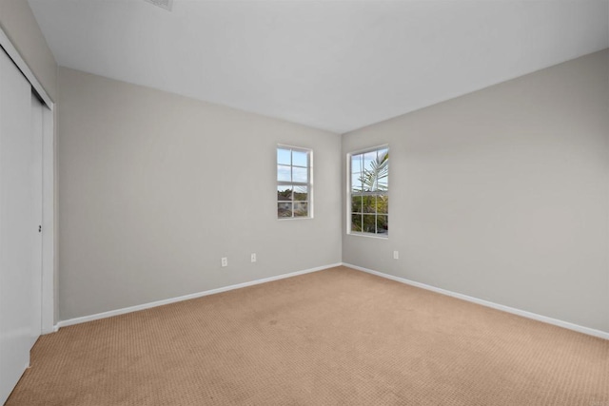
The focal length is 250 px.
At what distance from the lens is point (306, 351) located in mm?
2064

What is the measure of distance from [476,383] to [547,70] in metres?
2.99

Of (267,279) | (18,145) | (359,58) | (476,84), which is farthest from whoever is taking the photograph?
(267,279)

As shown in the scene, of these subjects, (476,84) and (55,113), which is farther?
(476,84)

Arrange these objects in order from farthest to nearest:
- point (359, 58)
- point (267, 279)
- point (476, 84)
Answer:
point (267, 279), point (476, 84), point (359, 58)

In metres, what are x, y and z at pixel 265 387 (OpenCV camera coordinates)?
(-0.26, 1.21, 1.65)

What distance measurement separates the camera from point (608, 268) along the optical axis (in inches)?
88.4

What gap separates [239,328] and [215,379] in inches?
28.5

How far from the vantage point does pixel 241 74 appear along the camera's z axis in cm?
269

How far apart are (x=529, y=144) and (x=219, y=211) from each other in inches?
146

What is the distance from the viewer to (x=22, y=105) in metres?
1.75

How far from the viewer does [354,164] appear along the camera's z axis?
4805mm

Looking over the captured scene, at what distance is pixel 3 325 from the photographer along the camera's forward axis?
148 centimetres

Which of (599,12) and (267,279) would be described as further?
(267,279)

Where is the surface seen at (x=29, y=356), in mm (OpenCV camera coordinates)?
(-2105, 1175, 1941)

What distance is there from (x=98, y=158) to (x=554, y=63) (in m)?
4.72

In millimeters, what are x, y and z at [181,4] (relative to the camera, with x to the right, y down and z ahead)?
(-856, -1381, 1759)

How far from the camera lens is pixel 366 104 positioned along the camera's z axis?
11.4ft

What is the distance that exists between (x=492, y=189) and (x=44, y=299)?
472 cm

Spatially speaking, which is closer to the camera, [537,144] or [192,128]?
[537,144]

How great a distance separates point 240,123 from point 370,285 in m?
3.02

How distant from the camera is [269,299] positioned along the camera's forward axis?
10.5 ft

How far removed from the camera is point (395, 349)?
6.84 feet
